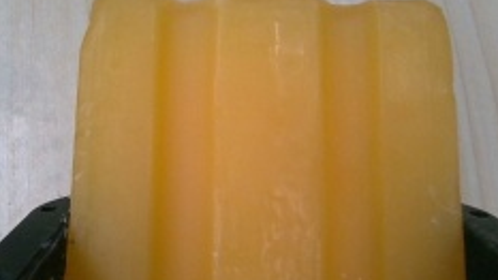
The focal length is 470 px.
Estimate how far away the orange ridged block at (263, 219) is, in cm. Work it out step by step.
True span ≈ 6.8 cm
Edges: (71, 219), (460, 219)
Apparent span = 460 - 71 = 389 px
Depth = focal length × true span / apparent span = 470 × 6.8 / 389 = 8.2 cm
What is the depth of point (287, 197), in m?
0.08
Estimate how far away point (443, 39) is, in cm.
8.6
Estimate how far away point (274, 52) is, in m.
0.08
